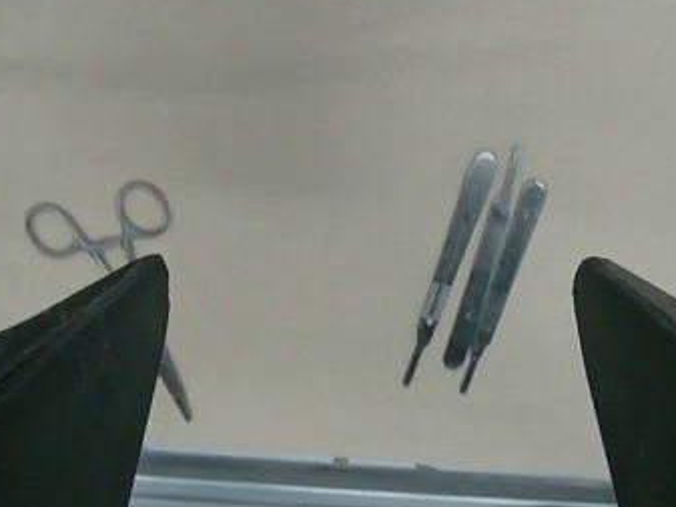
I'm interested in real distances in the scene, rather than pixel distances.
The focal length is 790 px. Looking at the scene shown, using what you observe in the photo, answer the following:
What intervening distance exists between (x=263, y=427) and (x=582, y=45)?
0.259 meters

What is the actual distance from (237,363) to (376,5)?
0.199m

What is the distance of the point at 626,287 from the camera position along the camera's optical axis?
122 millimetres

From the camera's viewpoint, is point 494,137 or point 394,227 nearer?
point 494,137

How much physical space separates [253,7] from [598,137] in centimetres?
15.9

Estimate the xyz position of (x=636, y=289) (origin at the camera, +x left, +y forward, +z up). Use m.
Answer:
(-0.047, 0.122, -0.006)

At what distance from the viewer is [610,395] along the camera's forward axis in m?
0.128

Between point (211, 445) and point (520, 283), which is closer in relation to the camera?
point (520, 283)

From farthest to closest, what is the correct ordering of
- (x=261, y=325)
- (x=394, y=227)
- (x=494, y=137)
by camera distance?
1. (x=261, y=325)
2. (x=394, y=227)
3. (x=494, y=137)

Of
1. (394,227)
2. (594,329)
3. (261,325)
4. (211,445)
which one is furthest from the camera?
(211,445)

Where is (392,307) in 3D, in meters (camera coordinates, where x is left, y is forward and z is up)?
(-0.027, 0.393, -0.026)

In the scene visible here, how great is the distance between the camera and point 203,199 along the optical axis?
1.207ft

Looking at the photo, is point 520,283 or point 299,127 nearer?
point 299,127

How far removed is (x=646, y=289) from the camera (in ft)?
0.404

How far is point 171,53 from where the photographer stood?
33.3 centimetres

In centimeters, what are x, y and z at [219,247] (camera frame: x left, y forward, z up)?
(5.6, 38.1, 0.3)

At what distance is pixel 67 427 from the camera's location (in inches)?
4.14

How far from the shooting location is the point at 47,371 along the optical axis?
98mm

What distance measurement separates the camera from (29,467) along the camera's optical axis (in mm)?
95

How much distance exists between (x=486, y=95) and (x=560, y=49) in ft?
0.119

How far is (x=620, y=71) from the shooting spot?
0.323m

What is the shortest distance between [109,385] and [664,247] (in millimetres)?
310

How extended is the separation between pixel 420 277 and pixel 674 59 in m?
0.152
